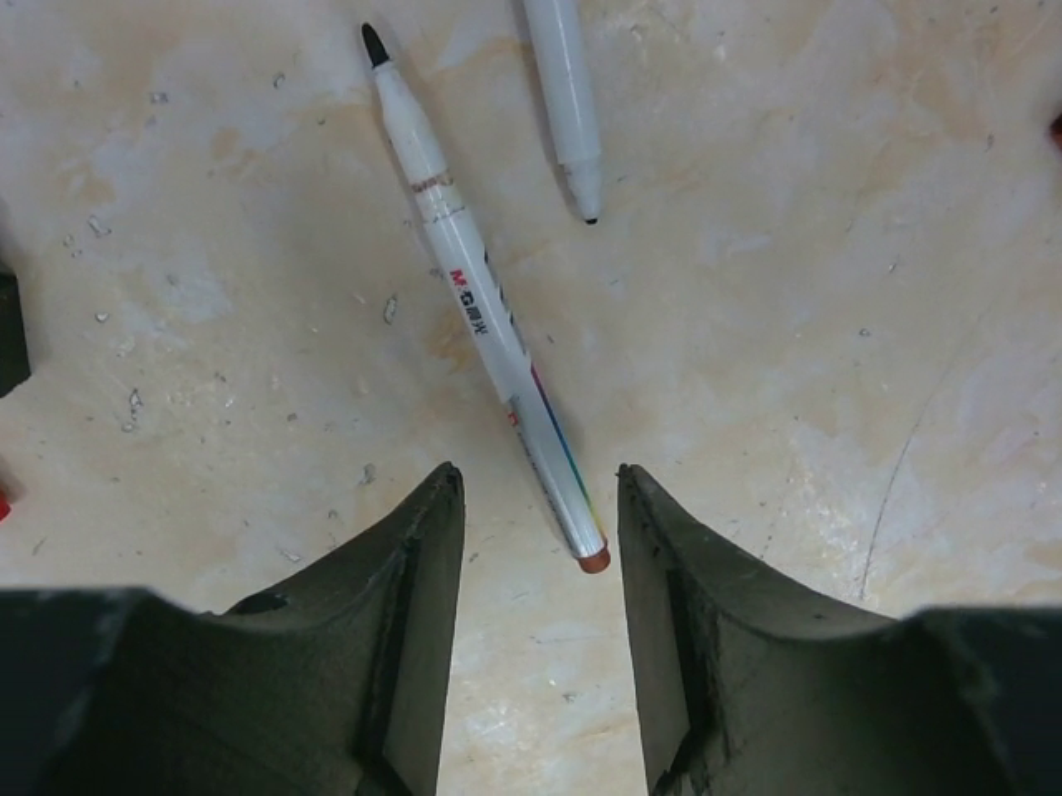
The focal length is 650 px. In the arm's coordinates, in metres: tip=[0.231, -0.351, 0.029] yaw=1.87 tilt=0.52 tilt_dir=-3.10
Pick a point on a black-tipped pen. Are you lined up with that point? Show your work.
Black-tipped pen: pixel (377, 53)
Going straight down, the gripper lands at: (537, 461)
Offset right in the image: about -0.030 m
Offset up in the image: about 0.089 m
Image right, in the arm's axes = (cos(yaw), sin(yaw)) = (cos(1.87), sin(1.87)) = (-0.295, 0.956)
Image up, in the arm's axes = (-sin(yaw), cos(yaw)) = (-0.956, -0.295)
Move = offset right * image right + offset up * image up = -0.030 * (-0.295, 0.956) + 0.089 * (-0.956, -0.295) = (-0.076, -0.055) m
New position = tip + move = (0.231, -0.351) + (-0.076, -0.055) = (0.155, -0.406) m
Length of the move = sqrt((-0.076)^2 + (-0.055)^2) = 0.094 m
Lined up (within 0.02 m)? 0.094 >= 0.02, so no
